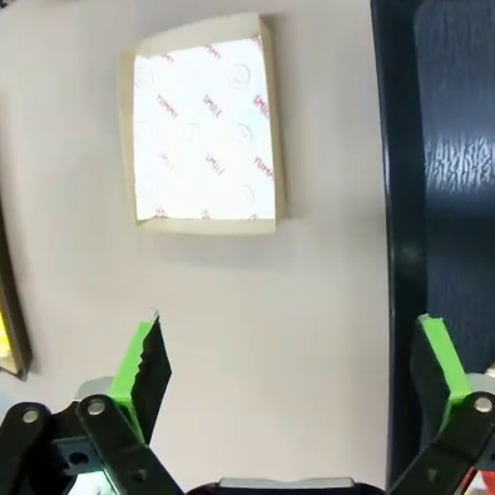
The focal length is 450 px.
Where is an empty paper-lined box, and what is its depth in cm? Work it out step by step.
Pixel: (204, 135)
Opposite edges: (191, 24), (210, 235)
Size in pixels = sqrt((210 - 191)^2 + (235 - 24)^2) = 212 px
Real size: about 15.3 cm
Depth = focal length * real size / size in pixels = 450 * 15.3 / 212 = 32.5 cm
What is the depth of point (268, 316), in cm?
33.5
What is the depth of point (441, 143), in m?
0.25
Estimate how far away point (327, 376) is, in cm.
32.1
